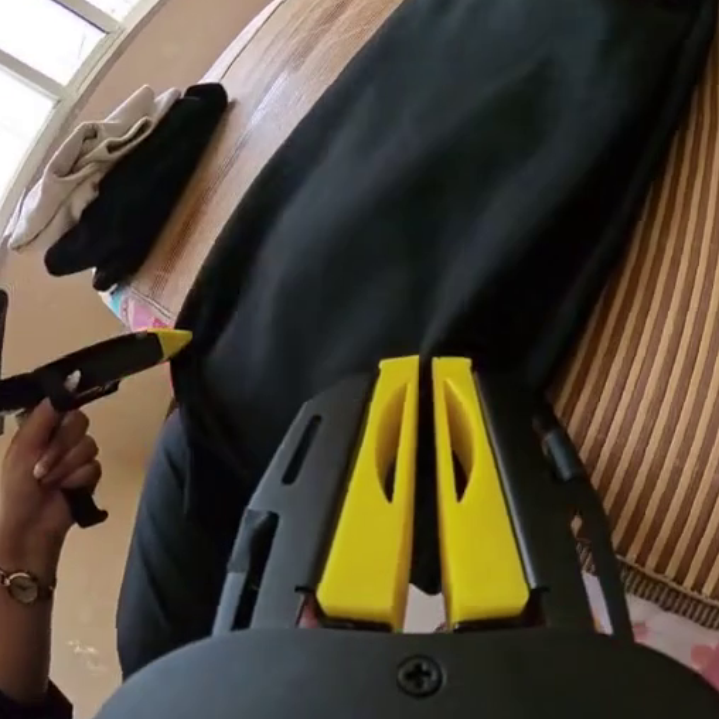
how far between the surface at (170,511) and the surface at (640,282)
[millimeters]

Measured in 3D, the distance from the surface at (170,511) to the surface at (640,282) is 390 millimeters.

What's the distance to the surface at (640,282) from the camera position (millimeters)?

The distance between the lens and the surface at (640,282) is 136 millimeters.

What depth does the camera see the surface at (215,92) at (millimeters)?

The surface at (215,92) appears at a camera distance of 603 millimeters.

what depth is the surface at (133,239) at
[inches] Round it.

Seen from the camera, the surface at (133,239) lies at a depth of 23 inches.

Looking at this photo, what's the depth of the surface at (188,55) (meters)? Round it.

Looking through the camera, the surface at (188,55) is about 1.16 meters away.

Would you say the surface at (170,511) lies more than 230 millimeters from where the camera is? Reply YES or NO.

YES

